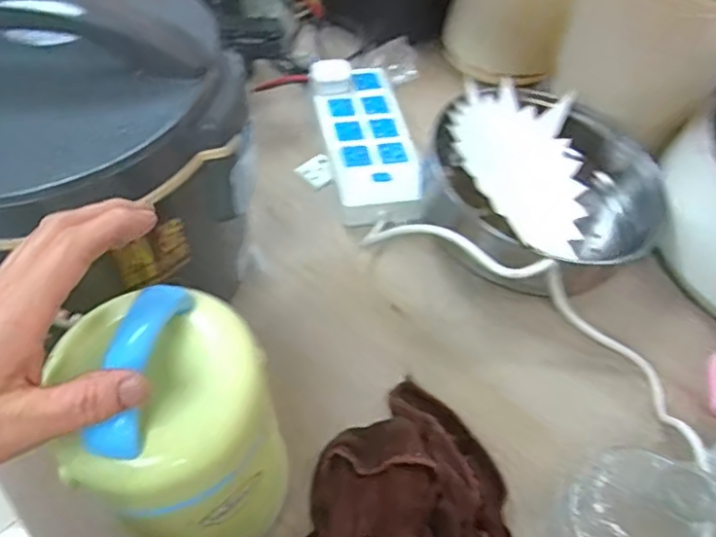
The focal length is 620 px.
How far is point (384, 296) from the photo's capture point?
619mm

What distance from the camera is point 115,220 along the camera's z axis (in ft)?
0.93

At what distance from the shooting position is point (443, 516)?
46.8 centimetres

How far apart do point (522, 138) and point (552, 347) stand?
22.3cm

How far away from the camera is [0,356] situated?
24.8 cm

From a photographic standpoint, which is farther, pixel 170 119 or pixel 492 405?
pixel 492 405

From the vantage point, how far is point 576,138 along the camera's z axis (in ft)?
2.18

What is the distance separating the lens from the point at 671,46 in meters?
0.66

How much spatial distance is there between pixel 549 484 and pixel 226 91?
1.279ft

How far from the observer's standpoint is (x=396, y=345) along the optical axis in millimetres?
585

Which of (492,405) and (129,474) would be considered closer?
(129,474)

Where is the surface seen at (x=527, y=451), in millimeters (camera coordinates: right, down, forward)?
(139, 152, 529)

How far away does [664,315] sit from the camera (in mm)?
635

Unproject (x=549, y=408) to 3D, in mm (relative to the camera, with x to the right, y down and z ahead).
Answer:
(162, 120, 551)

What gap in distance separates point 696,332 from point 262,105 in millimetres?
527

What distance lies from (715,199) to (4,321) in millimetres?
616

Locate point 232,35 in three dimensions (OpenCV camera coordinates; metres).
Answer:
(-0.136, -0.252, 0.659)

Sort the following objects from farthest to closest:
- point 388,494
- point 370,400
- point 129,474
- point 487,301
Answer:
point 487,301
point 370,400
point 388,494
point 129,474

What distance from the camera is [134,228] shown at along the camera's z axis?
0.29 metres

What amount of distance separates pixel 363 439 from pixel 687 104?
1.575ft

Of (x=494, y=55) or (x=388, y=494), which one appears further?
(x=494, y=55)

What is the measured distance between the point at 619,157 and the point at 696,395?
0.763 feet

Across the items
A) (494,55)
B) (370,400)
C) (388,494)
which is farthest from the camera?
(494,55)
